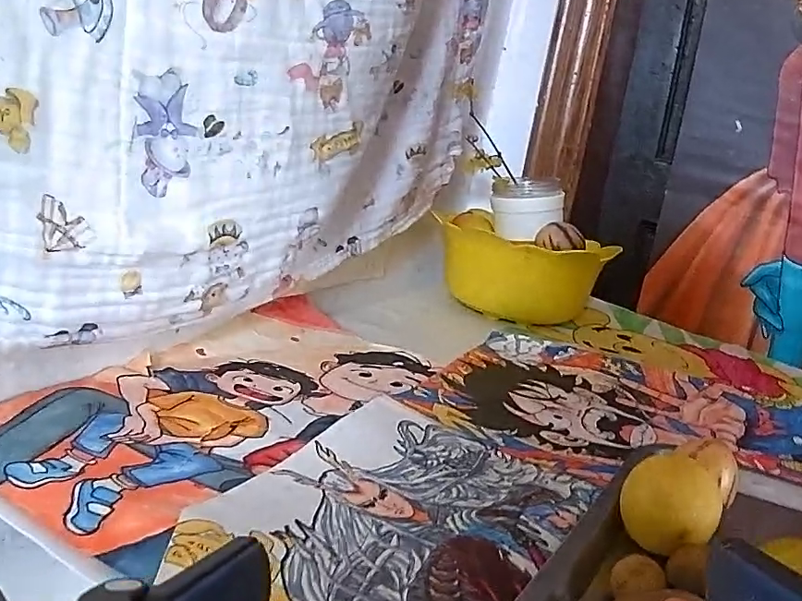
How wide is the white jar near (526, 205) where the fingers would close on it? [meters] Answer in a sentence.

The estimated width of the white jar near (526, 205) is 0.078 m.

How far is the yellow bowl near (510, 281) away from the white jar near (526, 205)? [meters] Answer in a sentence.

The real-world distance between the yellow bowl near (510, 281) and the white jar near (526, 205) is approximately 0.084 m.

